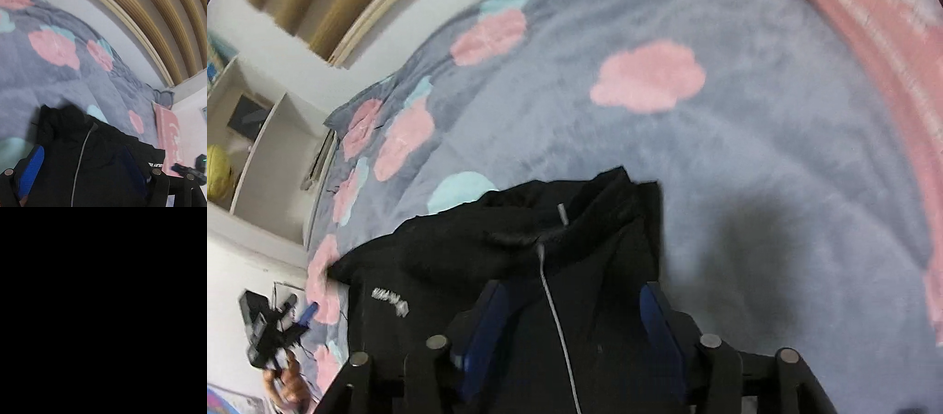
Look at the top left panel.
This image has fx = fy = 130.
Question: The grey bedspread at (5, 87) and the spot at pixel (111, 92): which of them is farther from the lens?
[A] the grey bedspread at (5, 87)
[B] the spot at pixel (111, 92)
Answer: [B] the spot at pixel (111, 92)

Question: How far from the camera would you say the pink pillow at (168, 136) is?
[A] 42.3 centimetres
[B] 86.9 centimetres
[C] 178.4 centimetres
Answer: [B] 86.9 centimetres

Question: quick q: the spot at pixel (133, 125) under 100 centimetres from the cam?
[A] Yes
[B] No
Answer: [A] Yes

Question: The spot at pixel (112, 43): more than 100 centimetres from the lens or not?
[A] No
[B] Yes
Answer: [A] No

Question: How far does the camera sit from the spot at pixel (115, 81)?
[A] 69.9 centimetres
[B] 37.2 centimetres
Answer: [A] 69.9 centimetres

